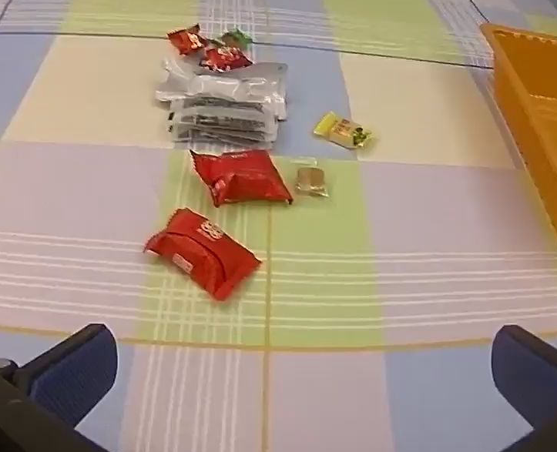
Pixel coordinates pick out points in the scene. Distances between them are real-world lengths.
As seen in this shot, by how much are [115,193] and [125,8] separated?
0.292 metres

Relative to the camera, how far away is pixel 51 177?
408 mm

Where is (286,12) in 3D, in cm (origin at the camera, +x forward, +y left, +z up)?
(62.3, -0.8, 24.1)

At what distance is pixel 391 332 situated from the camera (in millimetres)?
351

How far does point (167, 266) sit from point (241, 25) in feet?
1.076

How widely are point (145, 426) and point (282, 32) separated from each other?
438mm

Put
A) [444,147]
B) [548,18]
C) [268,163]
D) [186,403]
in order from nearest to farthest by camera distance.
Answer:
[186,403] → [268,163] → [444,147] → [548,18]

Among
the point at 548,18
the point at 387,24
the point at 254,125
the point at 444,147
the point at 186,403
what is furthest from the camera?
the point at 548,18

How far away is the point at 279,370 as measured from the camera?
0.326 metres

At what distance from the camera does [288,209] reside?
0.415 m

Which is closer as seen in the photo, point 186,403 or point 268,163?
point 186,403

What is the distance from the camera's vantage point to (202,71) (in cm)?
47.8

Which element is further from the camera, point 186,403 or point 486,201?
point 486,201

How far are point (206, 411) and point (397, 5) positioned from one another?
22.29 inches

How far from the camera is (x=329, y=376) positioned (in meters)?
0.326

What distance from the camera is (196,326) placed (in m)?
0.340

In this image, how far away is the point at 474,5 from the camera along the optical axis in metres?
0.715

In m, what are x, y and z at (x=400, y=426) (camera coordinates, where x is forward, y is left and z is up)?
(0.308, -0.068, -0.114)

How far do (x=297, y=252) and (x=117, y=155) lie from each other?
16.0 centimetres

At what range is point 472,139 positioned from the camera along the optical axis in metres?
0.502

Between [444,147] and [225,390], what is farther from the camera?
[444,147]

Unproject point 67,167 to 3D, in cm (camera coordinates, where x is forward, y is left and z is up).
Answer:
(41.9, 16.1, 4.3)

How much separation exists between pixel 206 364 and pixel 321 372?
66 millimetres
